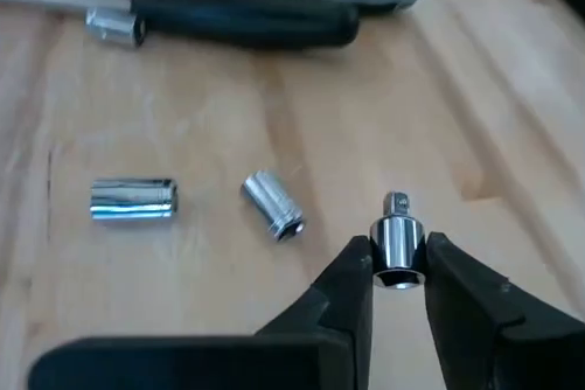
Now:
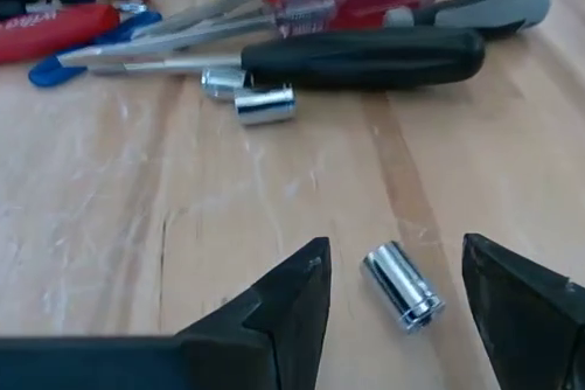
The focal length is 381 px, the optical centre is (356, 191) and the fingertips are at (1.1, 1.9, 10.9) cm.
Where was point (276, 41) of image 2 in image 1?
out of view
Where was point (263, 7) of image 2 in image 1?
out of view
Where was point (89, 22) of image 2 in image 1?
out of view
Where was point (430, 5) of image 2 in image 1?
out of view
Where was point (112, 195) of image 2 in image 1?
out of view
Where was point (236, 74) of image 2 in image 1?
[125, 18]
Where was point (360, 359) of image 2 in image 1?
[236, 261]
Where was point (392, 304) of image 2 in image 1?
[263, 219]
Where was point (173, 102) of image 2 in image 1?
[52, 39]
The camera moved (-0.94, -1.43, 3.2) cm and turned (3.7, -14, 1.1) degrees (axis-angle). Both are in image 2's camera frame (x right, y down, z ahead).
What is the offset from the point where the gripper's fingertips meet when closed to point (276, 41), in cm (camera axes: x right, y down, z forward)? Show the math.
Match in image 1: out of view, so can't triangulate
Estimated depth ≈ 18.4 cm
Right of the camera = (x - centre x) * depth / focal length = (276 - 356) * 18.4 / 381 = -3.9 cm
Down from the camera = (y - centre y) * depth / focal length = (41 - 191) * 18.4 / 381 = -7.2 cm
Offset = (right, down, depth) - fingertips = (-3.9, -7.2, 18.4) - (1.1, 1.9, 10.9) = (-5.0, -9.1, 7.5) cm
Is that point where the fingertips would close? no
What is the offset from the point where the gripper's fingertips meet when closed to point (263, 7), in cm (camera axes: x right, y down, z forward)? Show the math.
Match in image 1: out of view, so can't triangulate
Estimated depth ≈ 20.9 cm
Right of the camera = (x - centre x) * depth / focal length = (263 - 356) * 20.9 / 381 = -5.1 cm
Down from the camera = (y - centre y) * depth / focal length = (7 - 191) * 20.9 / 381 = -10.1 cm
Offset = (right, down, depth) - fingertips = (-5.1, -10.1, 20.9) - (1.1, 1.9, 10.9) = (-6.2, -12.0, 10.0) cm
Is that point where the fingertips would close? no
